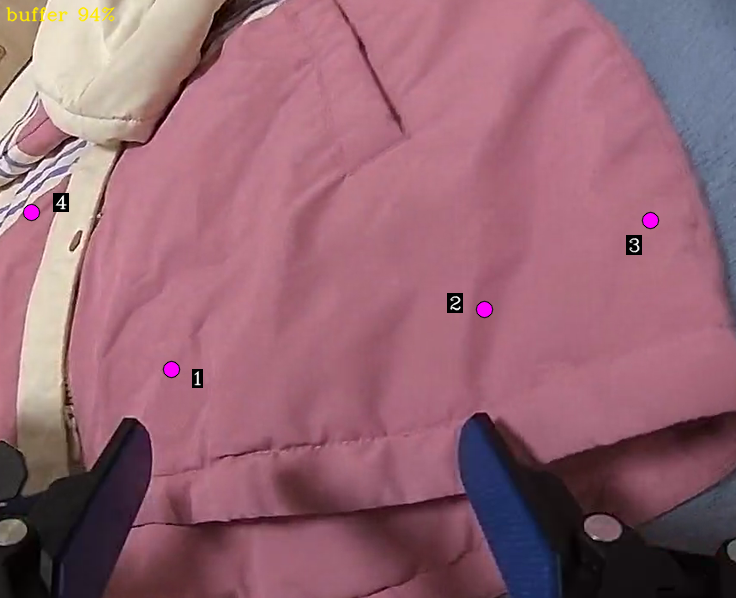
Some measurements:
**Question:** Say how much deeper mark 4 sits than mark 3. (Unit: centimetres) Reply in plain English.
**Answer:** Around 25 cm deeper.

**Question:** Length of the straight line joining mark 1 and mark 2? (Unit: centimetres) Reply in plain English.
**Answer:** It comes to 12 cm.

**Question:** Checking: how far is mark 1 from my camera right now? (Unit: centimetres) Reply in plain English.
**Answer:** About 19 cm from the camera.

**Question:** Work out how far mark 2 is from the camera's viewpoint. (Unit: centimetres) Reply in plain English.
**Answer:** About 13 cm.

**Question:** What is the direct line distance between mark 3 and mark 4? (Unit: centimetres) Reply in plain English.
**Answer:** roughly 42 cm

